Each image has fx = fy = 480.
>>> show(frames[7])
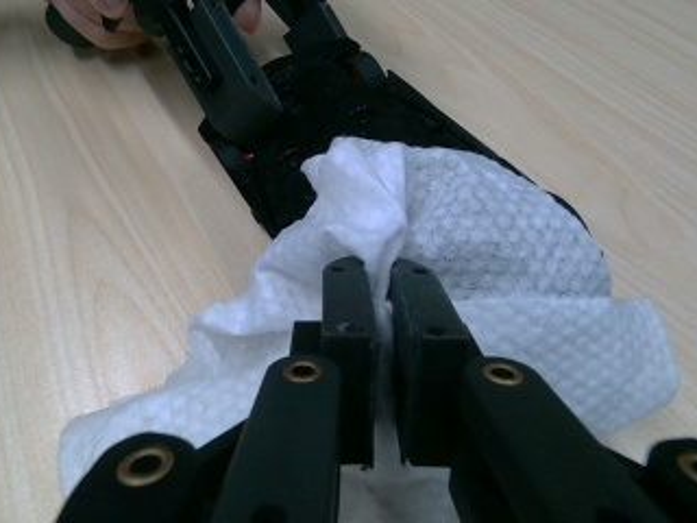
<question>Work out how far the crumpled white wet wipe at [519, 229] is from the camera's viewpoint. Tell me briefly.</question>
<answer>Approximately 9.6 centimetres.</answer>
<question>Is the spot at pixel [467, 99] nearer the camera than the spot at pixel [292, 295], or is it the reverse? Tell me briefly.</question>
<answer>Should be the spot at pixel [292, 295].</answer>
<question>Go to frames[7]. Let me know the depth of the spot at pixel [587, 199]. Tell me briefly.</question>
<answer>That's 18.2 centimetres.</answer>
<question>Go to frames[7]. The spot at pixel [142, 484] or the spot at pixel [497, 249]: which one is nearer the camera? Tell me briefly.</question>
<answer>The spot at pixel [142, 484], it seems.</answer>
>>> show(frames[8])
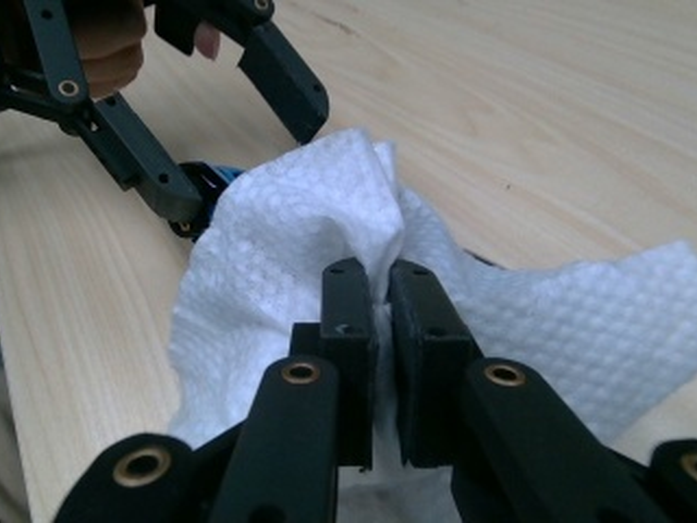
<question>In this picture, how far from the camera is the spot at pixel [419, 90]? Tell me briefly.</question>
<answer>It's about 27.8 centimetres away.</answer>
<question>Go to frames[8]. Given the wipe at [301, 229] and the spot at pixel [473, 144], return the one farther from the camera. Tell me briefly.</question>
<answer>Farther: the spot at pixel [473, 144]</answer>
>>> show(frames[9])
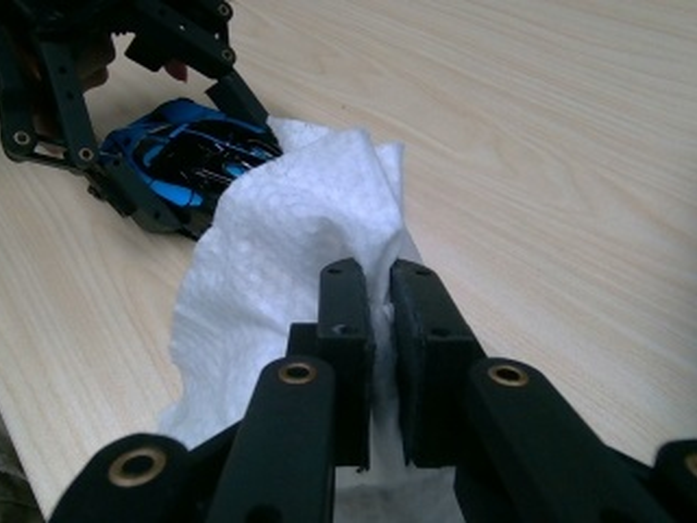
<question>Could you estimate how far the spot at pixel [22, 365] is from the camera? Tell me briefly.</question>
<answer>The camera is 18.3 centimetres from the spot at pixel [22, 365].</answer>
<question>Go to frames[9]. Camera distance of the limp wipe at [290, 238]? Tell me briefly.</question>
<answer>It's about 10.8 centimetres away.</answer>
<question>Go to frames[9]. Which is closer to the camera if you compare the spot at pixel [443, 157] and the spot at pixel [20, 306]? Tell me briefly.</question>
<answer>The spot at pixel [20, 306], by the look of it.</answer>
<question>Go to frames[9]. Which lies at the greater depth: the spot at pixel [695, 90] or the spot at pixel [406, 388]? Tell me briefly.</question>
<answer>The more distant is the spot at pixel [695, 90].</answer>
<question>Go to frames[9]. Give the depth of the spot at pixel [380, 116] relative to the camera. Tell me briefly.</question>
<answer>Estimated at 27.0 centimetres.</answer>
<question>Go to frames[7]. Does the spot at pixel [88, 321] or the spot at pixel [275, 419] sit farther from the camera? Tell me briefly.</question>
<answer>It would be the spot at pixel [88, 321].</answer>
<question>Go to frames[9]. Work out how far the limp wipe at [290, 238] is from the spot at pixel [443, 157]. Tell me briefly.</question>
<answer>approx 15.6 centimetres</answer>
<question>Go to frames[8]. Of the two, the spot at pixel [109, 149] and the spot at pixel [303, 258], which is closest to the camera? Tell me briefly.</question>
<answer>The spot at pixel [303, 258] is nearer.</answer>
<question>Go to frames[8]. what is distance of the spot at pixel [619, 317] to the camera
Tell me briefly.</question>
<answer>The camera is 10.3 centimetres from the spot at pixel [619, 317].</answer>
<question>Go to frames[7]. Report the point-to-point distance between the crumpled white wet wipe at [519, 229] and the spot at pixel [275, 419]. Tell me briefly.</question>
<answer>Straight line: 6.3 centimetres.</answer>
